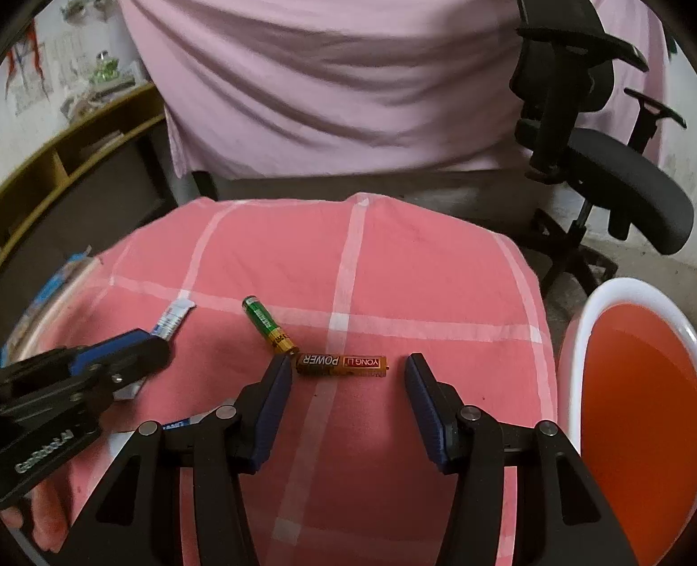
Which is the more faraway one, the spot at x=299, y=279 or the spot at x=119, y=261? spot at x=119, y=261
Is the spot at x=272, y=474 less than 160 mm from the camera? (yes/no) Yes.
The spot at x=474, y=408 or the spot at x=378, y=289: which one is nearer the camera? spot at x=474, y=408
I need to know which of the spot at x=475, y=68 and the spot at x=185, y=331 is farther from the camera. spot at x=475, y=68
